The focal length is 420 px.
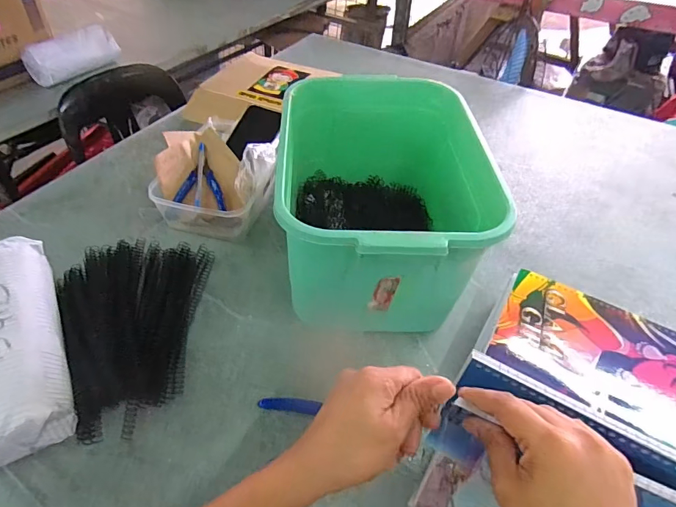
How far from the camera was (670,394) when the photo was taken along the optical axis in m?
0.432

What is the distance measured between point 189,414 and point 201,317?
12.7 cm

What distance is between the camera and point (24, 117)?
125.1cm

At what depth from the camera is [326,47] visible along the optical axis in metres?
1.214

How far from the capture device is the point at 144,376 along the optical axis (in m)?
0.463

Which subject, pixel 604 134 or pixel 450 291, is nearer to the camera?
pixel 450 291

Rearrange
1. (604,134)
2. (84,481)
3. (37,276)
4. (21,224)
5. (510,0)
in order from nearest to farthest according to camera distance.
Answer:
(84,481), (37,276), (21,224), (604,134), (510,0)

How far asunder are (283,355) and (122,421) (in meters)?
0.191

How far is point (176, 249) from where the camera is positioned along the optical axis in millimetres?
594

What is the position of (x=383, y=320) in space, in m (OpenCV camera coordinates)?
(0.053, 0.081, 0.513)

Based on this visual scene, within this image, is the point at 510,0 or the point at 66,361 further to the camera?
the point at 510,0

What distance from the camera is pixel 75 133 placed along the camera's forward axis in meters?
1.138

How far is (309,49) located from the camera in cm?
118.2

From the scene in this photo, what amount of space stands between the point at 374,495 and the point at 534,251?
1.413 ft

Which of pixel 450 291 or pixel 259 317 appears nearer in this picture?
pixel 450 291

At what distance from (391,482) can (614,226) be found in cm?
55.3

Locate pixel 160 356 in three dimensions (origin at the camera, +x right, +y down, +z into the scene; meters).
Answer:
(-0.210, 0.122, 0.483)

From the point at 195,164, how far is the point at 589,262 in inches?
24.72

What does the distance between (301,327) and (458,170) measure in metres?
0.287

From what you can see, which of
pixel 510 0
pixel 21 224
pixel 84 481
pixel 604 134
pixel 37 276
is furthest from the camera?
pixel 510 0

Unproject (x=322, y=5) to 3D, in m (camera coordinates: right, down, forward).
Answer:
(-0.091, -1.326, 2.285)

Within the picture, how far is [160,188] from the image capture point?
24.59 inches

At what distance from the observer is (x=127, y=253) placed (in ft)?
1.826
